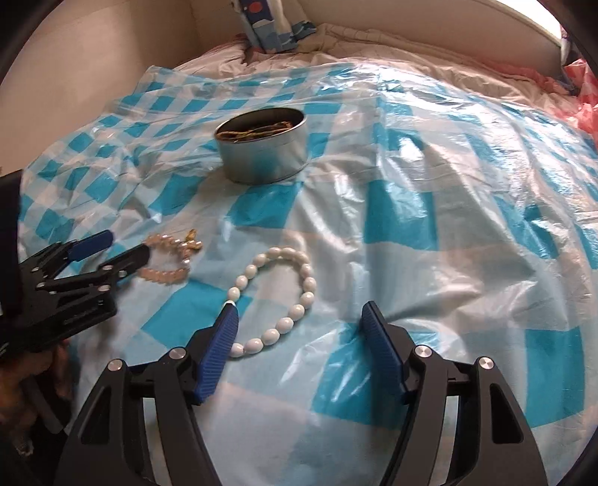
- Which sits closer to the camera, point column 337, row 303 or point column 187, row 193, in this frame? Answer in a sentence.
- Point column 337, row 303 is nearer.
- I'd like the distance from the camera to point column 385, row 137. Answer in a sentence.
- It's roughly 0.209 metres from the lens.
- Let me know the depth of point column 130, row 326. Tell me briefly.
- Around 0.126 metres.
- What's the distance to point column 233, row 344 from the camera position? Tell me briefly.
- Estimated at 0.110 metres.
